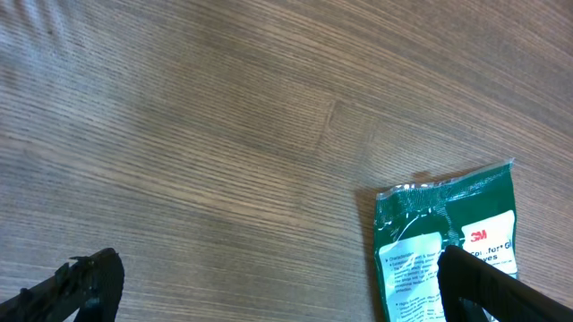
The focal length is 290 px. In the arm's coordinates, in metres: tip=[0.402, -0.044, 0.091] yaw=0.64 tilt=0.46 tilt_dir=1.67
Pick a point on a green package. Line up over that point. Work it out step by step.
Green package: at (457, 211)
Where the gripper would land: (247, 202)
Offset right in the image ≈ 0.162 m
Offset up in the image ≈ -0.011 m
Image right, in the arm's axes = (cos(yaw), sin(yaw)) = (cos(0.64), sin(0.64)) = (0.802, 0.597)
Image up, in the arm's axes = (-sin(yaw), cos(yaw)) = (-0.597, 0.802)
Move = offset right · image right + offset up · image up = 0.162 · (0.802, 0.597) + (-0.011) · (-0.597, 0.802) = (0.136, 0.088) m
New position = tip + move = (0.402, -0.044) + (0.136, 0.088) = (0.538, 0.044) m
Distance to move = √(0.136² + 0.088²) = 0.162 m
Lined up before moving (within 0.02 m)? 0.162 ≥ 0.02, so no
